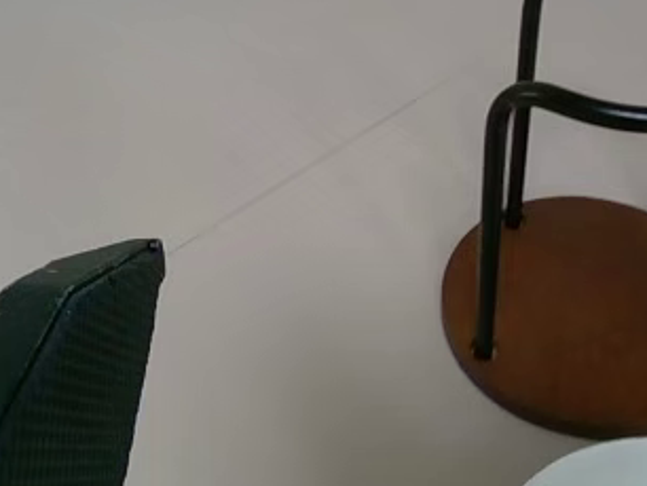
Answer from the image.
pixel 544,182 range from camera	34.8 centimeters
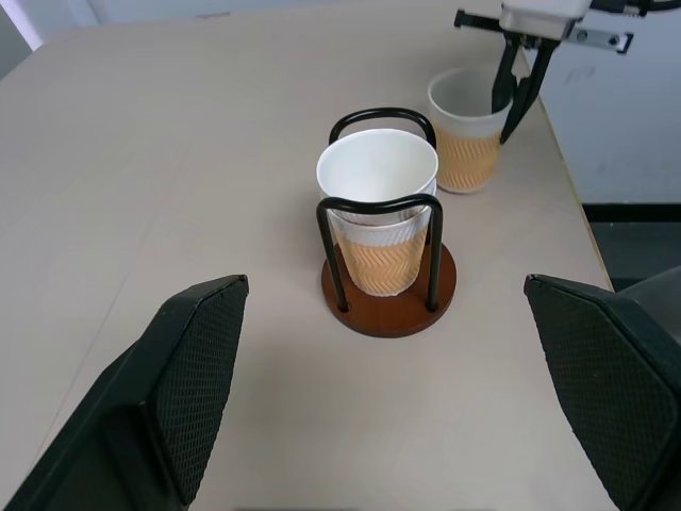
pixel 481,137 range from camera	31.9 centimeters
